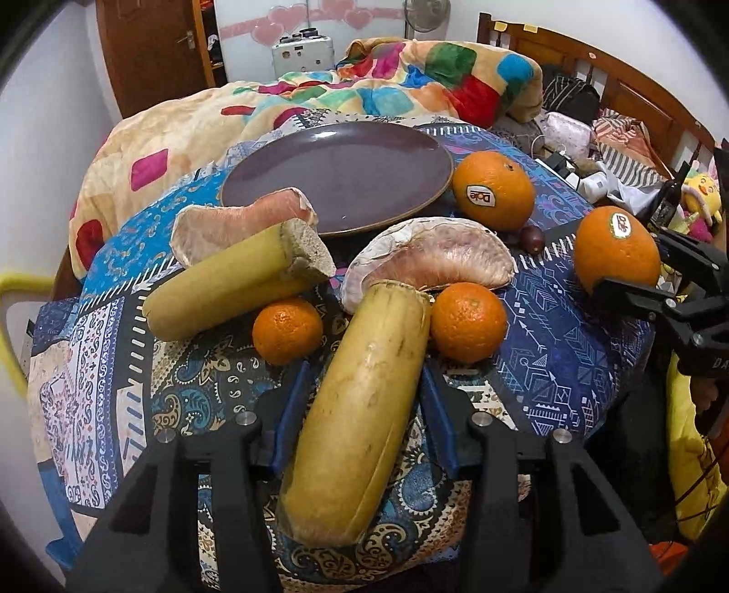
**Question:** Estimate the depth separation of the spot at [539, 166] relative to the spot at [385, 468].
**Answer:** Depth difference is 16.9 centimetres.

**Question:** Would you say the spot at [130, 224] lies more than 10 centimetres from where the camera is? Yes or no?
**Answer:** Yes

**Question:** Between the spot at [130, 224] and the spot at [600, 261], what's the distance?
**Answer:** About 40.2 centimetres.

